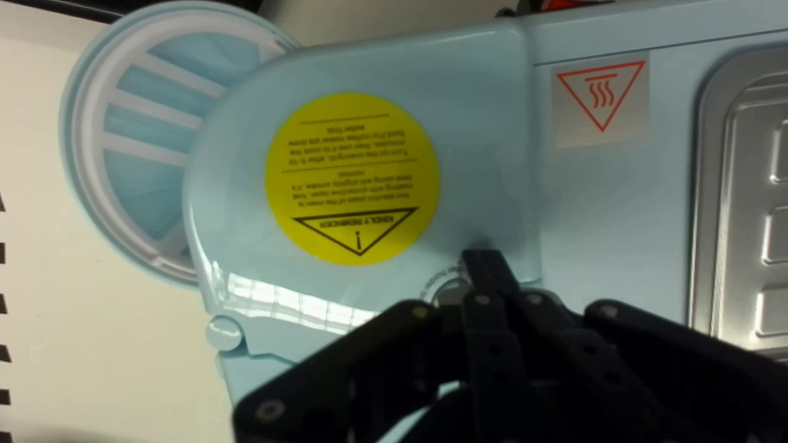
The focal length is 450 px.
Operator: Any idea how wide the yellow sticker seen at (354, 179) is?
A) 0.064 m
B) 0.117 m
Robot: A
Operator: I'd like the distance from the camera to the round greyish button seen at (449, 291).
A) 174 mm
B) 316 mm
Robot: A
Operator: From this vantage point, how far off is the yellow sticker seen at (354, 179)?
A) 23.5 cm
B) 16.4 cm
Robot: B
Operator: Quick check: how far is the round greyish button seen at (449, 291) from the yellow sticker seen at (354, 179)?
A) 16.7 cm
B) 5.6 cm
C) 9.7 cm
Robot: B
